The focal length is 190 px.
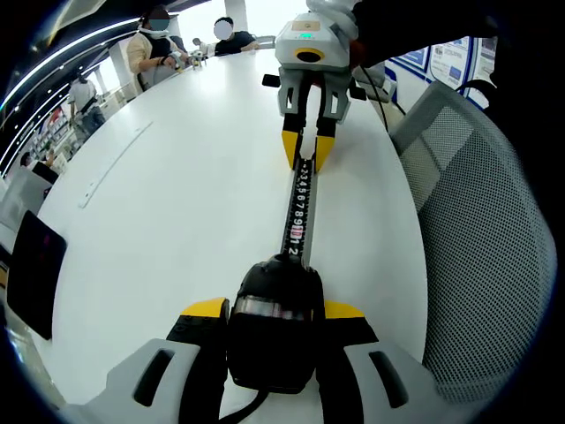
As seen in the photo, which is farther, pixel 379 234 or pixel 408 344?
pixel 379 234

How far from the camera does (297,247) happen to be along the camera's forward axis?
6.90 inches

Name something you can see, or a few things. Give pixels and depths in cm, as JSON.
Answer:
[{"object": "tape measure", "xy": [274, 336], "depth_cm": 6.7}]

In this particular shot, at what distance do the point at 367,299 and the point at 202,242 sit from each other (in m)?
0.175

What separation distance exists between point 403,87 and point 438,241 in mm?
2878

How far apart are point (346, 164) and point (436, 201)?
0.144m

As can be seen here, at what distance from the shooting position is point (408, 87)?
5.331 feet

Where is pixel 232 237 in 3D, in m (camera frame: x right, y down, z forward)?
(-0.048, 0.022, 0.188)

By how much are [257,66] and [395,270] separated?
0.910m

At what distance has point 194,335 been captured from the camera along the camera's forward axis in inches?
2.59

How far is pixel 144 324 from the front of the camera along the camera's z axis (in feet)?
0.432

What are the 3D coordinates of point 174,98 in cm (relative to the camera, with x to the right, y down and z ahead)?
(-36.9, -41.3, 48.6)

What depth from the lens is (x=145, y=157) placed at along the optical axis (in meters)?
0.287

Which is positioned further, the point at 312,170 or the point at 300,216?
the point at 312,170

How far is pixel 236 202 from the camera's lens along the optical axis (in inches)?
8.34

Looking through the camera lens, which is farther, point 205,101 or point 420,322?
point 205,101

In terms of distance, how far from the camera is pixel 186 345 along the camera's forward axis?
0.057 meters

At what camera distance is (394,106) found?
204.5 centimetres
